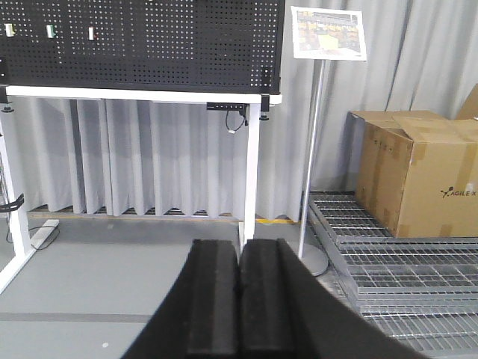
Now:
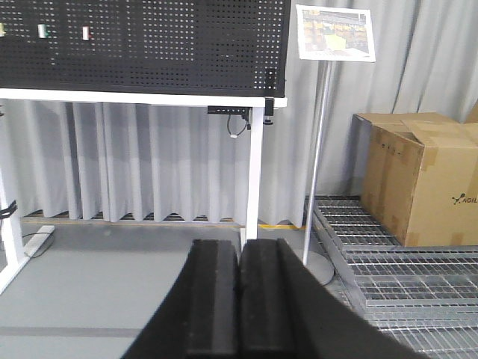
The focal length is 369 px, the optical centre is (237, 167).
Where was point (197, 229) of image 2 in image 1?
[197, 223]
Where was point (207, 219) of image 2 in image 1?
[206, 214]
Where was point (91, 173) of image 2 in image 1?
[94, 168]
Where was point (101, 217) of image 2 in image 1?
[104, 211]
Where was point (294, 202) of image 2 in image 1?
[291, 197]
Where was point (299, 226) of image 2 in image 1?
[295, 221]
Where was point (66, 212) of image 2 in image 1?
[71, 207]
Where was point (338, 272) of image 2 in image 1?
[332, 263]
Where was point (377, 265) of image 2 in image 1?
[369, 256]
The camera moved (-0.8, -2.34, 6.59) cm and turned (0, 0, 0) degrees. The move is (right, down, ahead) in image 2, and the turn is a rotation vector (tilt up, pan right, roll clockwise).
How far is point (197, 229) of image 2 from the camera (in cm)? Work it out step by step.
Match in image 1: (197, 223)
Lens distortion: small
Without the rotation = (197, 223) rotated by (0, 0, 0) degrees = (197, 223)
Disparity in y = 223 - 229 = -6 px, too small to triangulate
Estimated depth ≈ 201.9 cm
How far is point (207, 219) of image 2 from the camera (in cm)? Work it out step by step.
Match in image 1: (206, 214)
Lens distortion: small
Without the rotation = (206, 214) rotated by (0, 0, 0) degrees = (206, 214)
Disparity in y = 214 - 219 = -5 px, too small to triangulate
Estimated depth ≈ 210.4 cm
